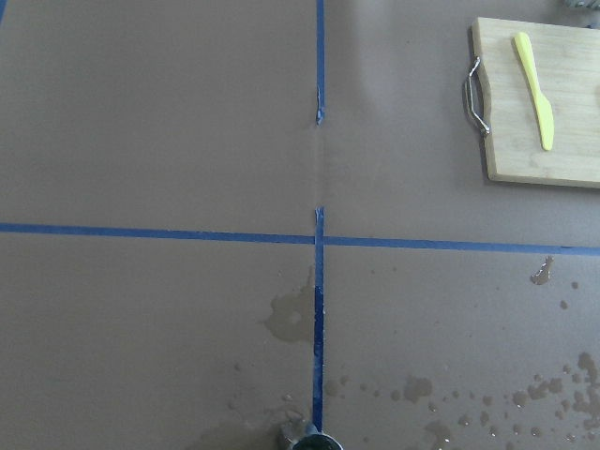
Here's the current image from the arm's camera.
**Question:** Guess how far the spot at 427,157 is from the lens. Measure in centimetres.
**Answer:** 53.3 centimeters

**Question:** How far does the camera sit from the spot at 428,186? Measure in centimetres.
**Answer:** 52.1 centimeters

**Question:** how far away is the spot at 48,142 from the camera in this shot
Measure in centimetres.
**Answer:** 46.9 centimeters

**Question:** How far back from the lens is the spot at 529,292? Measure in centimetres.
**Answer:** 49.7 centimeters

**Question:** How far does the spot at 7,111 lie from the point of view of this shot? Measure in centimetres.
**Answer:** 47.3 centimeters

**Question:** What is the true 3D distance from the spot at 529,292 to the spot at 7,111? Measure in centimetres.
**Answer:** 61.5 centimeters

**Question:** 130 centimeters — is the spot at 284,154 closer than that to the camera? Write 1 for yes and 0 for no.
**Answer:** 1

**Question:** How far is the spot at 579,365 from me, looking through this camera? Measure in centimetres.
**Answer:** 47.9 centimeters

